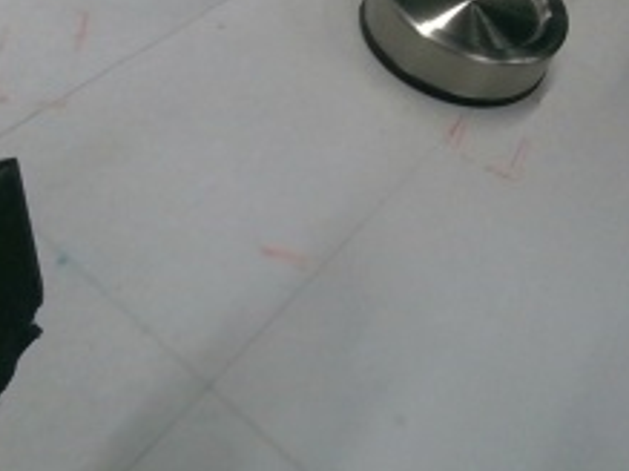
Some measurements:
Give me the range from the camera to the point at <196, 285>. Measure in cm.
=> 16.3
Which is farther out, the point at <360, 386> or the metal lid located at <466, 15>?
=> metal lid located at <466, 15>
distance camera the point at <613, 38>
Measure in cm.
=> 26.2
